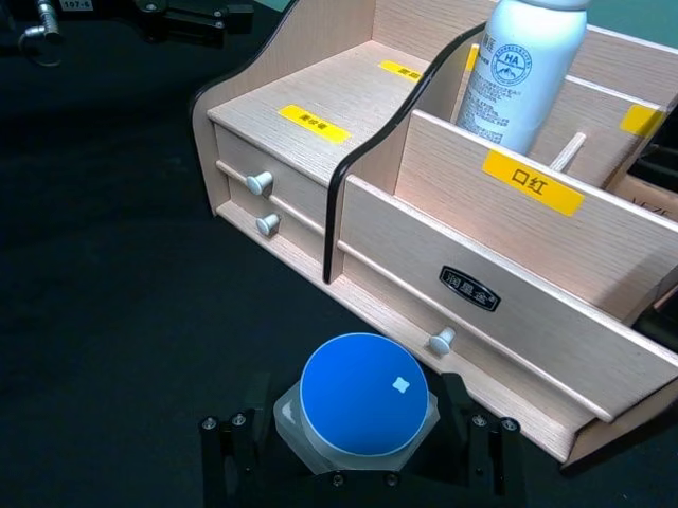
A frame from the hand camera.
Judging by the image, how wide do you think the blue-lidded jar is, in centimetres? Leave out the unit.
5.5
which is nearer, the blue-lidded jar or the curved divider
blue-lidded jar
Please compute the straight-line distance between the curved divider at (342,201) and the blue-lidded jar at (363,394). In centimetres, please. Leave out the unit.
9.9
